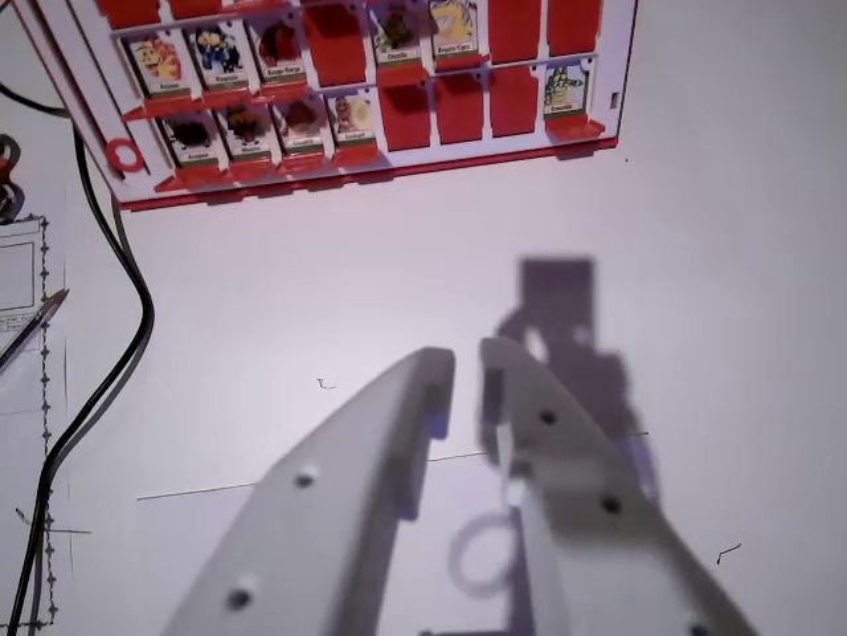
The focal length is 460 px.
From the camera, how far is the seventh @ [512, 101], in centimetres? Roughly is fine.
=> 26
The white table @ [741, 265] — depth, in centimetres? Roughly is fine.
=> 28
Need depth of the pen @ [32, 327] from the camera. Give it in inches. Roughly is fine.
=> 11
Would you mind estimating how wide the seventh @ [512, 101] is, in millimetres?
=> 27
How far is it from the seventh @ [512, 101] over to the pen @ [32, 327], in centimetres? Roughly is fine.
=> 32
